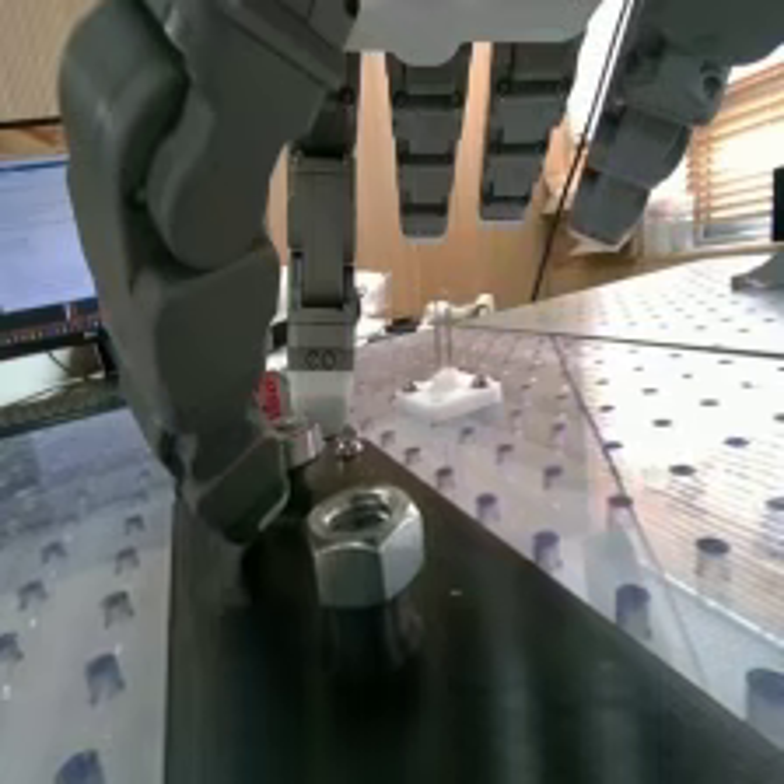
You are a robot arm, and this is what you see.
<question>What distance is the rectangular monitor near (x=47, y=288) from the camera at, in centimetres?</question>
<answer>90 centimetres</answer>
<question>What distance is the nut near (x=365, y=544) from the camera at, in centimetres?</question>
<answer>7 centimetres</answer>
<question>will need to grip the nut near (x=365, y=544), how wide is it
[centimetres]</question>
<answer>2 centimetres</answer>
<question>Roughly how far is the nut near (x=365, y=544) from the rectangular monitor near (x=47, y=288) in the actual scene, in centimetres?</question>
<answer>107 centimetres</answer>
